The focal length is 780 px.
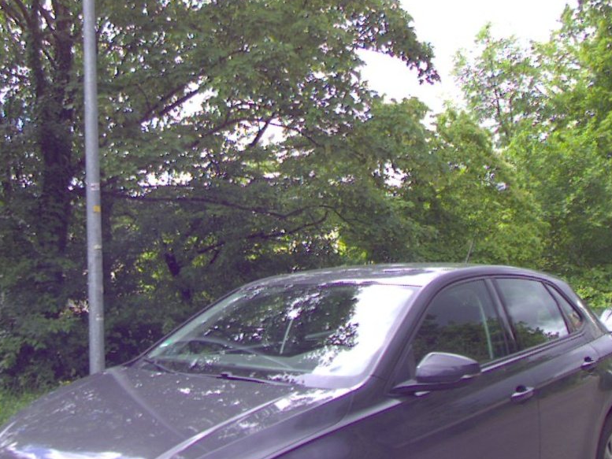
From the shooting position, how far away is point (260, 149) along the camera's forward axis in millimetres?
15033

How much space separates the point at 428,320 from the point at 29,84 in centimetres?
816

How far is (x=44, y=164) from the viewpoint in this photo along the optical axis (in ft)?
32.8

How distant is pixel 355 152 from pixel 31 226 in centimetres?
455

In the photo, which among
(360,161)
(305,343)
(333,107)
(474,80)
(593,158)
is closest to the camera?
(305,343)

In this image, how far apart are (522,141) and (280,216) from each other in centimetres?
1018

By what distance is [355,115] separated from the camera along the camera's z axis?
9412 millimetres

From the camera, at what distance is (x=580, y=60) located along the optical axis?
78.9 feet

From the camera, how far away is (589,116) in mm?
23896

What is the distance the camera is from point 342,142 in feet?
28.6

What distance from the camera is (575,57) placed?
941 inches

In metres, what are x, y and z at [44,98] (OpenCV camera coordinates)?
(-3.30, -1.60, 9.51)

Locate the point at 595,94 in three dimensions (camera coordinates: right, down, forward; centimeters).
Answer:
(774, -355, 2332)

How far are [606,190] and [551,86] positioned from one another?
6130 mm

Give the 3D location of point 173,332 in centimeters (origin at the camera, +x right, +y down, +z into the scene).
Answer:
(-70, 52, 406)

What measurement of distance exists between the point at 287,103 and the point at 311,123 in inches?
18.6

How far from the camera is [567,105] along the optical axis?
945 inches

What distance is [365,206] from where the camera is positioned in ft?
35.7

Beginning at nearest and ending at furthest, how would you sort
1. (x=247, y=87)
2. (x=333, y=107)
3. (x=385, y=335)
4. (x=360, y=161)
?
1. (x=385, y=335)
2. (x=247, y=87)
3. (x=333, y=107)
4. (x=360, y=161)

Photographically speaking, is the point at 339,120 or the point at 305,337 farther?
the point at 339,120

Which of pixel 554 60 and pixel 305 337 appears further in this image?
pixel 554 60

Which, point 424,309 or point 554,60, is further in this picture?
point 554,60

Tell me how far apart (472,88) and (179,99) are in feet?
45.7
